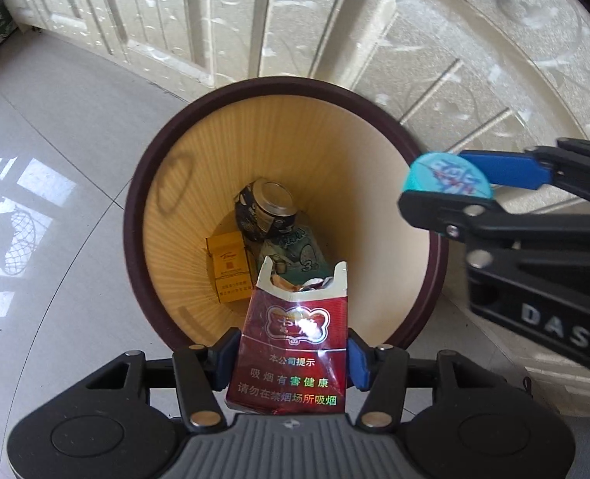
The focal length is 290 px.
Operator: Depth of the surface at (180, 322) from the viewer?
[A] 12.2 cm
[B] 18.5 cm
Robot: [B] 18.5 cm
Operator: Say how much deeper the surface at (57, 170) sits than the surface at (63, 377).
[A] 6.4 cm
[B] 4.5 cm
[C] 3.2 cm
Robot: [A] 6.4 cm
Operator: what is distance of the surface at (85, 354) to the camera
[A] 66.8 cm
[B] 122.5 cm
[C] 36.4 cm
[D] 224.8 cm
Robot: [C] 36.4 cm
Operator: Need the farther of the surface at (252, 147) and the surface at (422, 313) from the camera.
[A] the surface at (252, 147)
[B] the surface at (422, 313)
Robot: [A] the surface at (252, 147)
